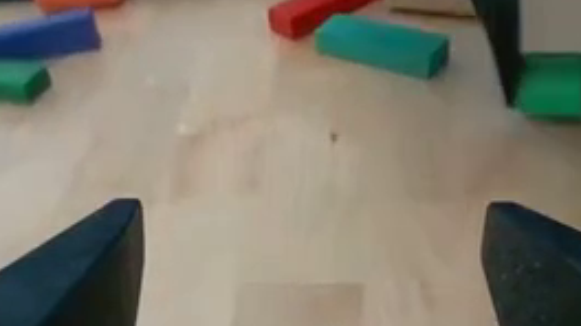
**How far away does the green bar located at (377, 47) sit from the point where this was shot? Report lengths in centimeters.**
approximately 39.0 cm

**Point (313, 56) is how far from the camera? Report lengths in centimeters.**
approximately 41.3 cm

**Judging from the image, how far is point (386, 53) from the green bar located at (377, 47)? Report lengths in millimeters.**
approximately 7 mm

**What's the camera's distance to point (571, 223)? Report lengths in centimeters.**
approximately 29.1 cm

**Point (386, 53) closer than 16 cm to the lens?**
no

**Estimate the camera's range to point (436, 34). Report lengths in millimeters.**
approximately 387 mm

